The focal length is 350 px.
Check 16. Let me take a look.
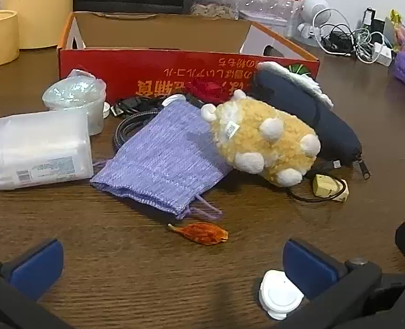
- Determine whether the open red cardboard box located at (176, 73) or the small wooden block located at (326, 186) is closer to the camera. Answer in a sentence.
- Between the small wooden block located at (326, 186) and the open red cardboard box located at (176, 73), the nearer to the camera turns out to be the small wooden block.
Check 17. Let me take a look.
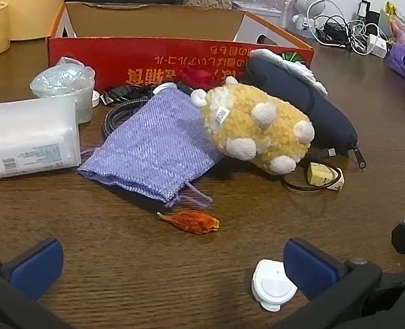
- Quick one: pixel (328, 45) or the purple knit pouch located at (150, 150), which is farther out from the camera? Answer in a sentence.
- Of the purple knit pouch located at (150, 150) and pixel (328, 45), the one sitting further away is pixel (328, 45).
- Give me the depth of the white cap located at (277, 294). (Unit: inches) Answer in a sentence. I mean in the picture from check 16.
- The white cap located at (277, 294) appears at a camera distance of 7.8 inches.
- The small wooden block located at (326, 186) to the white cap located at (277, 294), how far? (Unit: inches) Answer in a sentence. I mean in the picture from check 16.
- Going straight from the small wooden block located at (326, 186) to the white cap located at (277, 294) covers 5.3 inches.
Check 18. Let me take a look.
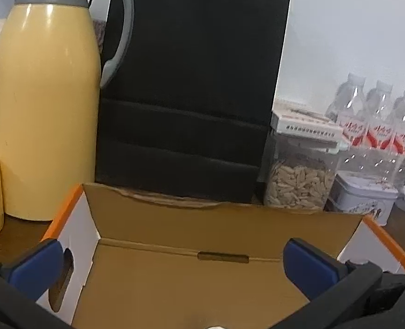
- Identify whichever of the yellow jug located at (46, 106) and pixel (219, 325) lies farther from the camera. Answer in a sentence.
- Comparing the yellow jug located at (46, 106) with pixel (219, 325), the object at greater depth is the yellow jug located at (46, 106).
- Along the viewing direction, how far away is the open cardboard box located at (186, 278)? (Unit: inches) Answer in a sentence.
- The open cardboard box located at (186, 278) lies at roughly 13.3 inches from the camera.
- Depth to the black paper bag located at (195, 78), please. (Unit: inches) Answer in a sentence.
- Measured from the camera, the black paper bag located at (195, 78) is 18.7 inches away.
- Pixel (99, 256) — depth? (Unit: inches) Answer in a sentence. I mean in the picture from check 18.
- Looking through the camera, pixel (99, 256) is about 13.4 inches away.
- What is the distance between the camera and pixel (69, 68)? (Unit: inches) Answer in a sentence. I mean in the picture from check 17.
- The estimated depth of pixel (69, 68) from the camera is 11.7 inches.
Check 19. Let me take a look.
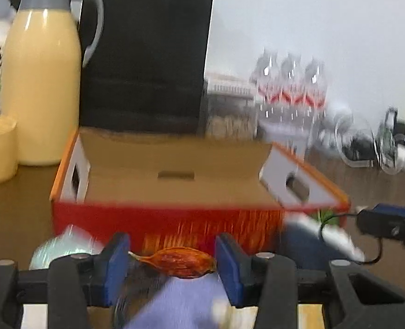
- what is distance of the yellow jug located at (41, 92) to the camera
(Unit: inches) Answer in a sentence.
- The distance from the camera to the yellow jug located at (41, 92) comes out to 19.1 inches.
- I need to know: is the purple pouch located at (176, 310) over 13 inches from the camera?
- no
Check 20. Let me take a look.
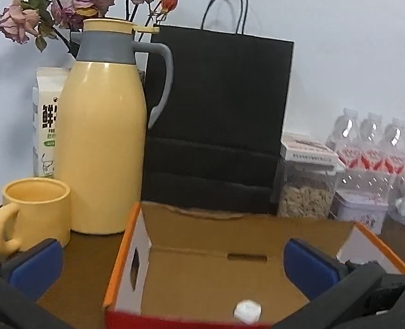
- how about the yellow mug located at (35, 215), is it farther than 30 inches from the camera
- no
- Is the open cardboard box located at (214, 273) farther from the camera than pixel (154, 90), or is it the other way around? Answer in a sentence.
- Between the open cardboard box located at (214, 273) and pixel (154, 90), the one lying at greater depth is pixel (154, 90).
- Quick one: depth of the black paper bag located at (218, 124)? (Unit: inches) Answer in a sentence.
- Measured from the camera, the black paper bag located at (218, 124) is 23.7 inches away.
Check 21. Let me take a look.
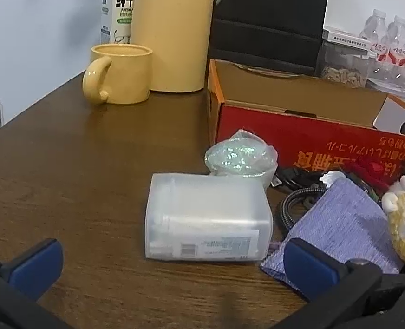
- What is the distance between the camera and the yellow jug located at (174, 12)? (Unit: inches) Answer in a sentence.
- The estimated depth of the yellow jug located at (174, 12) from the camera is 20.3 inches.
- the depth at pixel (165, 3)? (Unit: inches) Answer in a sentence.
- Pixel (165, 3) sits 20.0 inches from the camera.
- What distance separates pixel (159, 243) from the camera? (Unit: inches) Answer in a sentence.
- The distance from the camera to pixel (159, 243) is 8.5 inches.
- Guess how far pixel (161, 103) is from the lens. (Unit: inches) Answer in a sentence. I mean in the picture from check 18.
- Looking through the camera, pixel (161, 103) is about 19.2 inches away.
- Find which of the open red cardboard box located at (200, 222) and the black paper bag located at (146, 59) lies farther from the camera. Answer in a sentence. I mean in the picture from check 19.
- In terms of distance to the camera, between the open red cardboard box located at (200, 222) and the black paper bag located at (146, 59) the larger belongs to the black paper bag.
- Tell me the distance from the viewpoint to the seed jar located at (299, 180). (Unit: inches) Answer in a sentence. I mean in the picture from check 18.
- The camera sees the seed jar located at (299, 180) at a depth of 19.7 inches.
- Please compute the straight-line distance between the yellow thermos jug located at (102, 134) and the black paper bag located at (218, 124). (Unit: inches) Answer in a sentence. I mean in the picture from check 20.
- The estimated distance from the black paper bag located at (218, 124) to the yellow thermos jug located at (102, 134) is 8.7 inches.
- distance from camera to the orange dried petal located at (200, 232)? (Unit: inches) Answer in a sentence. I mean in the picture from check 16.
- The distance between the lens and the orange dried petal located at (200, 232) is 9.3 inches.
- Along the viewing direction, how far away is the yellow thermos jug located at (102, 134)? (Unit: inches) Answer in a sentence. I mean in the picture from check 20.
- Looking through the camera, the yellow thermos jug located at (102, 134) is about 18.0 inches away.
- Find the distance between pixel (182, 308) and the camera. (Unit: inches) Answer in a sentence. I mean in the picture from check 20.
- The estimated depth of pixel (182, 308) from the camera is 14.3 inches.
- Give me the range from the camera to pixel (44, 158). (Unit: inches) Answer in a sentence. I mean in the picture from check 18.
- The camera is separated from pixel (44, 158) by 14.0 inches.
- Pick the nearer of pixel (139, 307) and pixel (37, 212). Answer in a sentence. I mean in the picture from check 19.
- Weighing pixel (139, 307) against pixel (37, 212) for camera distance, the nearer is pixel (139, 307).
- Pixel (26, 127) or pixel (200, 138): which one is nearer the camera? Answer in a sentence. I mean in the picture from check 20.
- Measured from the camera, the closer of pixel (26, 127) and pixel (200, 138) is pixel (200, 138).
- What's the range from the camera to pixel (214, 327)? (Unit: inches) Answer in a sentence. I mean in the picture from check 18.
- Pixel (214, 327) appears at a camera distance of 10.5 inches.
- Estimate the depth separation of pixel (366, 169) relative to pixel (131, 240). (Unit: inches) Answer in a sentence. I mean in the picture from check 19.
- Behind pixel (131, 240), at a greater camera distance, sits pixel (366, 169), by 17.0 inches.
